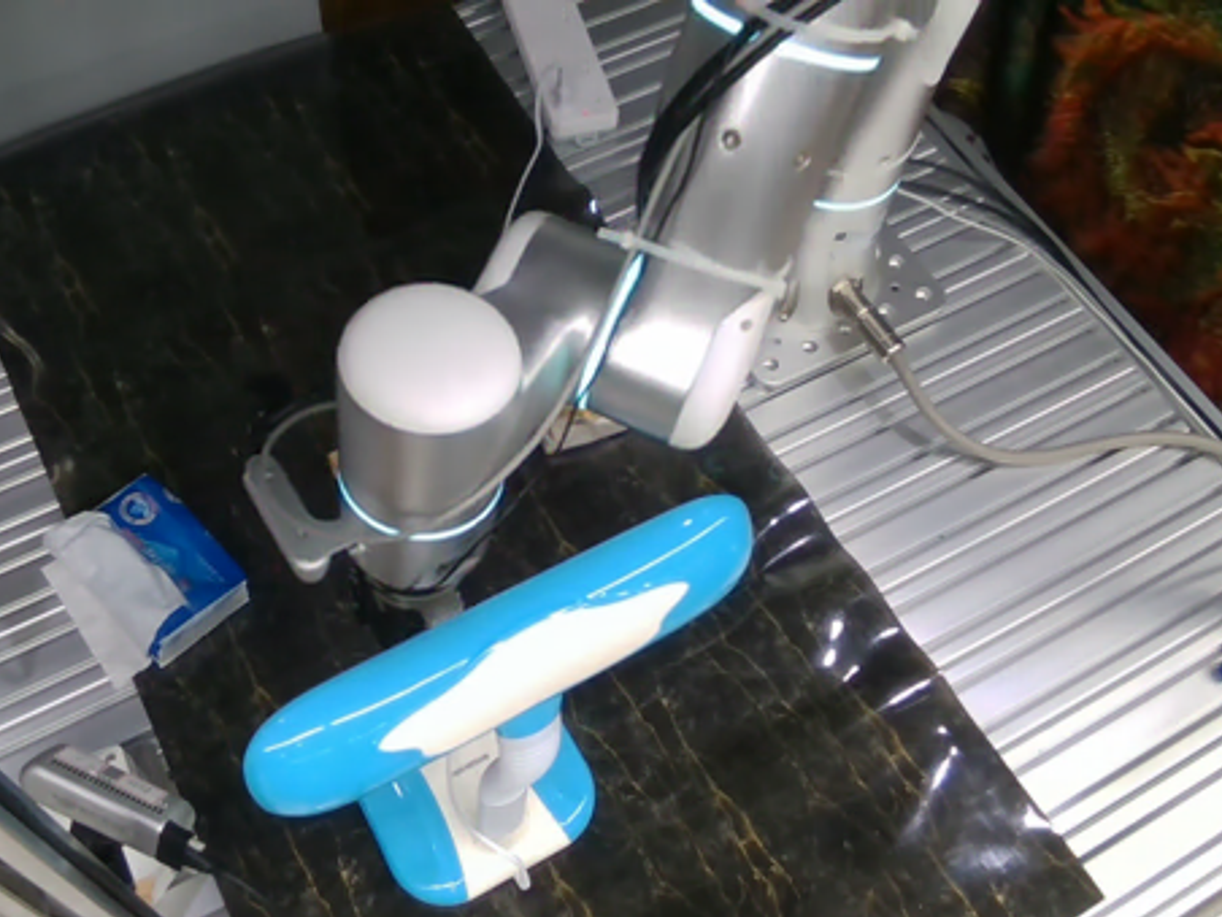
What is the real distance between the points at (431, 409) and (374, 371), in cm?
3.3
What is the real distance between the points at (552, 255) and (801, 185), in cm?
14.2
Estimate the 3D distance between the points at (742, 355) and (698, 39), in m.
0.169
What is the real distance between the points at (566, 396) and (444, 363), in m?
0.137
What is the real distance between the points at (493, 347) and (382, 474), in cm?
10.7
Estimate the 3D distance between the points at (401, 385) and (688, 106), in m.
0.205
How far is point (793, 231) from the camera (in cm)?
66.2
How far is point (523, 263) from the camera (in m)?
0.692
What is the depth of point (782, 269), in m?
0.678
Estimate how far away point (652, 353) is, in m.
0.696
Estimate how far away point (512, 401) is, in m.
0.648
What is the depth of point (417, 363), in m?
0.596
